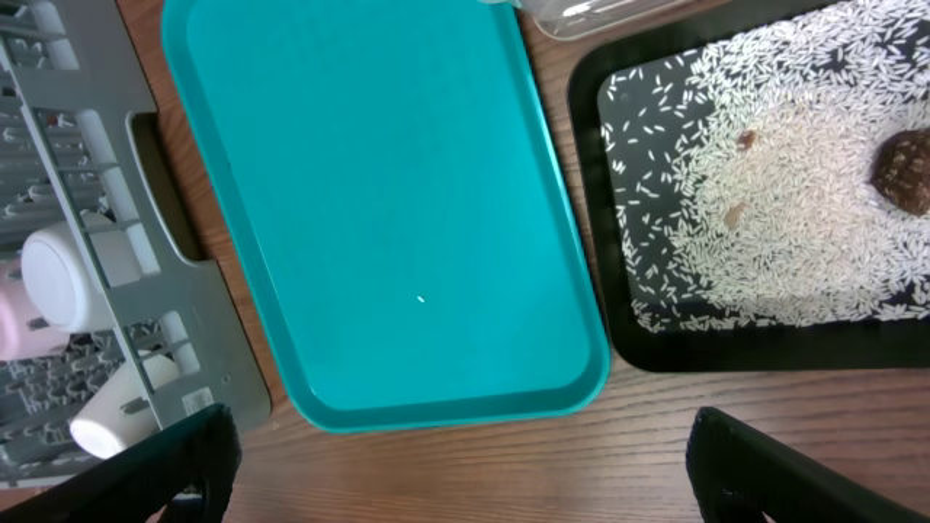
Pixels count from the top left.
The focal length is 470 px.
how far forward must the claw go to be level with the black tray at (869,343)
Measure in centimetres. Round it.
around 14 centimeters
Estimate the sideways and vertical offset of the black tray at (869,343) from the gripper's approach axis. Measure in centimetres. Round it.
22 centimeters right; 8 centimeters down
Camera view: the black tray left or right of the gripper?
right
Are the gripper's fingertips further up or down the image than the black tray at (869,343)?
down
